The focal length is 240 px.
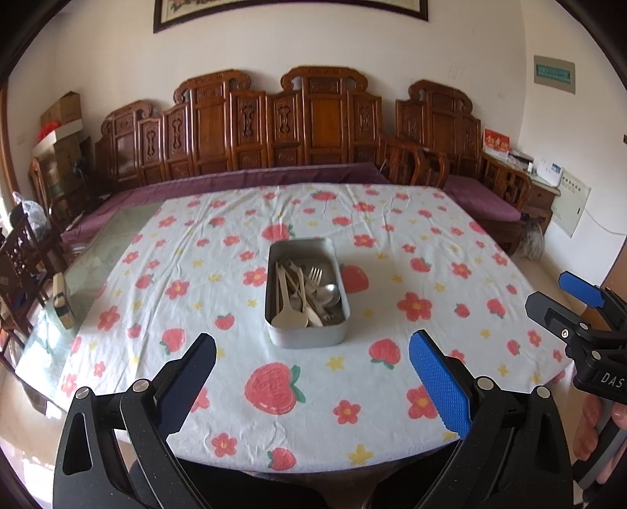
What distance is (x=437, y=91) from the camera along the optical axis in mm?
1124

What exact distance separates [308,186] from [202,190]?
0.653 metres

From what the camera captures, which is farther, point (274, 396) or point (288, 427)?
point (274, 396)

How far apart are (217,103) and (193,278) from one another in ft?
4.170

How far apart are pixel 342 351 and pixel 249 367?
14.1 cm

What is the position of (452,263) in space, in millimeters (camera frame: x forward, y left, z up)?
(502, -327, 7)

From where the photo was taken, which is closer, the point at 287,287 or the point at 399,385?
the point at 399,385

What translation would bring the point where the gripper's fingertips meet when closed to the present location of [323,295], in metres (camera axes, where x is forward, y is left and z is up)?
(0.288, -0.018, -0.016)

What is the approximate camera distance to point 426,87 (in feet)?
3.666

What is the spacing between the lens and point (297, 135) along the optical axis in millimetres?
1284

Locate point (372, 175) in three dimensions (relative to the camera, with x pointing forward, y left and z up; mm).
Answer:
(1224, -323, 499)

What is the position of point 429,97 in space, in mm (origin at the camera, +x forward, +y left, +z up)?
(1154, -760, 1111)

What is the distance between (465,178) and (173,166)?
197.0cm

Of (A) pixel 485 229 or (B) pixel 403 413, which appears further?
(A) pixel 485 229

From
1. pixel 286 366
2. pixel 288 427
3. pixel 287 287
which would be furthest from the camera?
pixel 287 287

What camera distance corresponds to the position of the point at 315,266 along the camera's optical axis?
491mm

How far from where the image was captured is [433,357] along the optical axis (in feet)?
0.289

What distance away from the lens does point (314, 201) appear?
2.384ft

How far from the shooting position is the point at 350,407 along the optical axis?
0.910ft

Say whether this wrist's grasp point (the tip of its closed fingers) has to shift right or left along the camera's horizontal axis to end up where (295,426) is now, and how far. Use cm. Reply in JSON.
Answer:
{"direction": "left", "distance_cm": 2.2}

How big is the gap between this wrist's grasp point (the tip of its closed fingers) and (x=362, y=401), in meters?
0.223

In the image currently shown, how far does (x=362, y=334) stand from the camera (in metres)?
0.368

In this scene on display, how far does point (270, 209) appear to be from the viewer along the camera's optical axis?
68.7 centimetres

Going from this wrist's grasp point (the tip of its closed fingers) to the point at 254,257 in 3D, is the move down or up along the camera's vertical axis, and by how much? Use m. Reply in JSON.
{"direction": "up", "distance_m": 0.054}

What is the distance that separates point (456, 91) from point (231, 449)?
201.7 cm

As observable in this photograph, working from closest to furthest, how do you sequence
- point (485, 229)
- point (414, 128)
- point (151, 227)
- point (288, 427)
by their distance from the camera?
point (288, 427), point (151, 227), point (485, 229), point (414, 128)

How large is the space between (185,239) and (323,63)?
1332 millimetres
